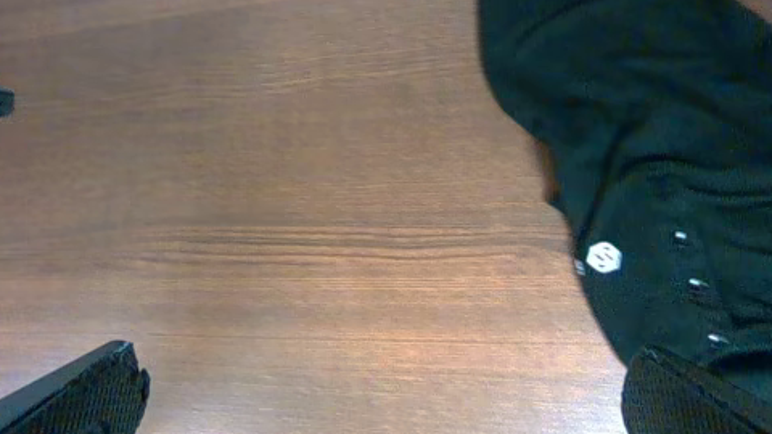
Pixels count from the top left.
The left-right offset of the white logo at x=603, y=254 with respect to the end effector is 7.0 in to the right.
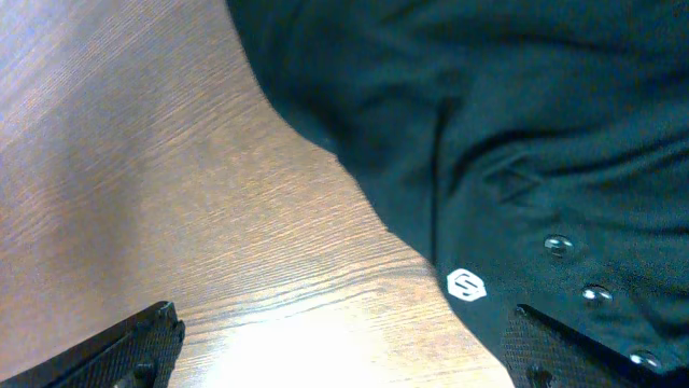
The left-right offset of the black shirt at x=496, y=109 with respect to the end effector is 3.5 in to the right.
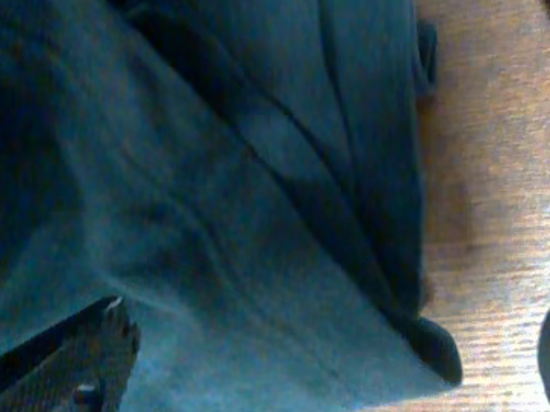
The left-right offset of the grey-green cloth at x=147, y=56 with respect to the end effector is 2.0 in to the left.
